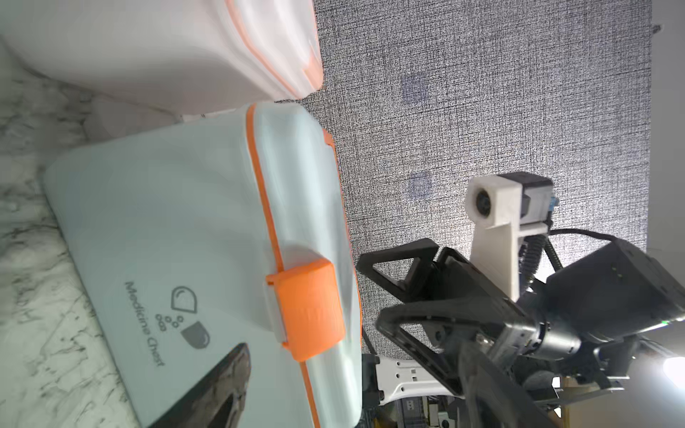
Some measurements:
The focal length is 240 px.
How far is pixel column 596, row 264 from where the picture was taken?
175 mm.
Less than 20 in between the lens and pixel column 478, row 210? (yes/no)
Yes.
